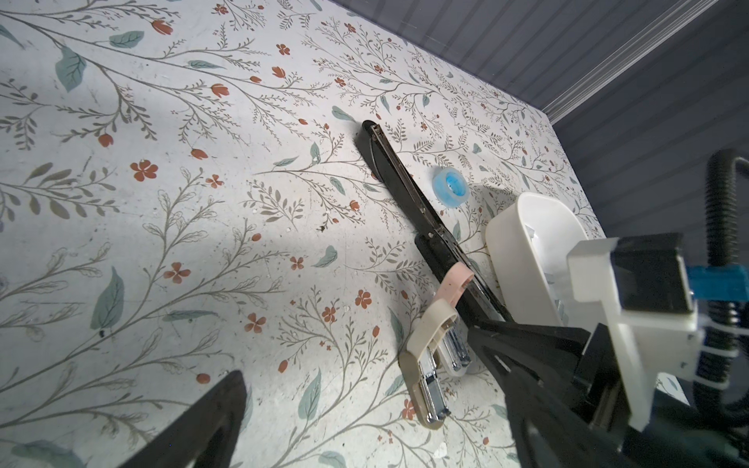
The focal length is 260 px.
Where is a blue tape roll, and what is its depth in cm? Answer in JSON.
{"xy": [448, 182], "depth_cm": 37.5}
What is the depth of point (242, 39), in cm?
29.2
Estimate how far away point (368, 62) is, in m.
0.40
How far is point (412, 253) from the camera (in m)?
0.30
